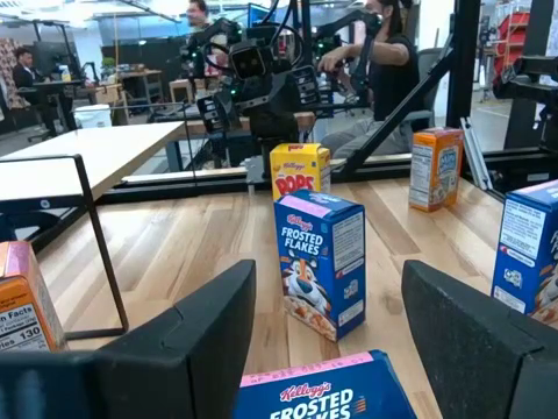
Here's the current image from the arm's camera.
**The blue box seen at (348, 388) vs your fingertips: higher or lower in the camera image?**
lower

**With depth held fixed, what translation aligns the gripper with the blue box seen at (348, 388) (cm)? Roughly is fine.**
1 cm right, 5 cm down

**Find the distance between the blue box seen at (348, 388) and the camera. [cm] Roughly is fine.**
14 cm

